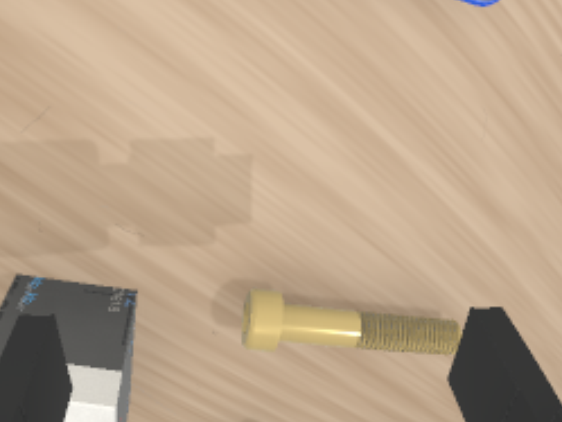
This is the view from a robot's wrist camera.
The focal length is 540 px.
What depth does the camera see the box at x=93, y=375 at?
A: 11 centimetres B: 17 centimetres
B
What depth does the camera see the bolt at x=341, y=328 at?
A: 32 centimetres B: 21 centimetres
B
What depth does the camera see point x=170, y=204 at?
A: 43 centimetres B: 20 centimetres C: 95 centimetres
B
